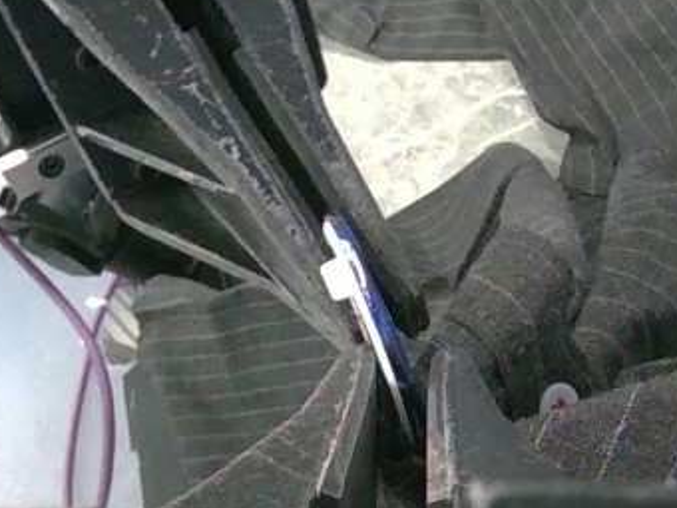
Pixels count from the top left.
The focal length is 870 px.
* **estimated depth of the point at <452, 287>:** 17in.
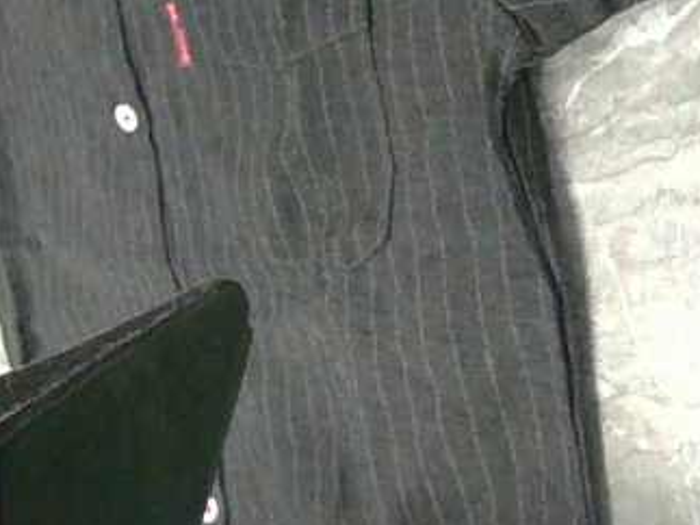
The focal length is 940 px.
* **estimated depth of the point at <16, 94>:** 20in.
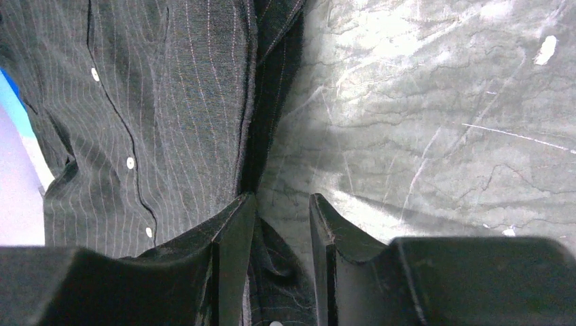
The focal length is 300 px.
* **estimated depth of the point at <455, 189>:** 5in.
